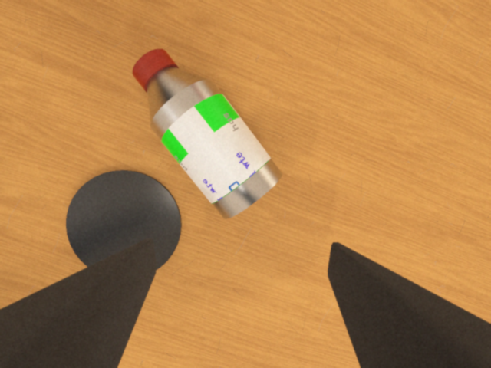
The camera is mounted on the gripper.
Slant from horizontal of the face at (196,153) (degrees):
25
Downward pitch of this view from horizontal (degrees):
84
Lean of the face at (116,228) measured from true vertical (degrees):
90
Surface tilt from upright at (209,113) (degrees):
67
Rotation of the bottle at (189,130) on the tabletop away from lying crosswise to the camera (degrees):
52
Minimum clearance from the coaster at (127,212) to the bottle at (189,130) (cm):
3
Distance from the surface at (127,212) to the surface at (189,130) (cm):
10
